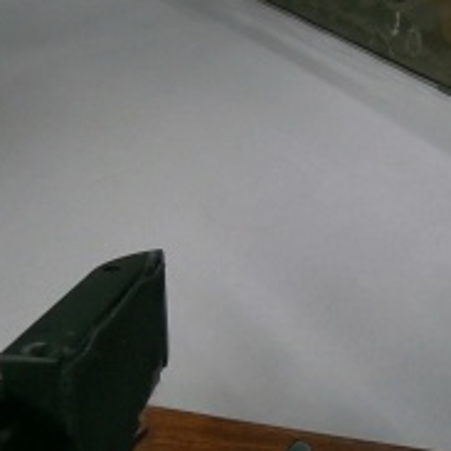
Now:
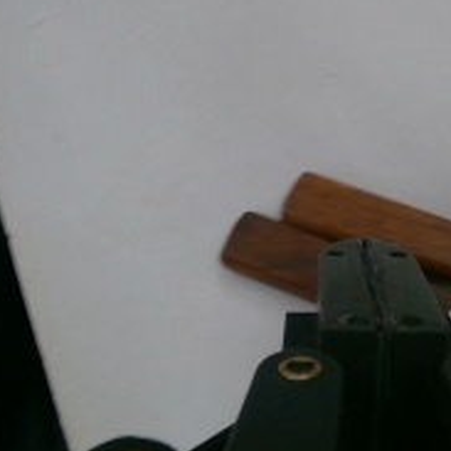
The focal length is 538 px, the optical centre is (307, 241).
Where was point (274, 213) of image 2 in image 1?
hidden
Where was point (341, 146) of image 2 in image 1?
hidden
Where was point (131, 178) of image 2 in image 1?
out of view
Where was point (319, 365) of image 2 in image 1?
on the gripper
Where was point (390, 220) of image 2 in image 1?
[162, 432]
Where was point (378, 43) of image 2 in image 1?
[152, 238]
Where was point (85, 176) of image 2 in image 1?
out of view
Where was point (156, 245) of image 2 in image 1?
out of view
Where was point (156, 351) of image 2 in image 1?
out of view
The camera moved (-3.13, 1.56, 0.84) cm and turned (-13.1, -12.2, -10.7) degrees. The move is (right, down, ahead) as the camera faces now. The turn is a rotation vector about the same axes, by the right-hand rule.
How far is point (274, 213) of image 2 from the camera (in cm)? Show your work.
Same point in image 1: hidden, so can't triangulate
Estimated depth ≈ 14.7 cm
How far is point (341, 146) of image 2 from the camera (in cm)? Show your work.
Same point in image 1: hidden, so can't triangulate
Estimated depth ≈ 15.5 cm
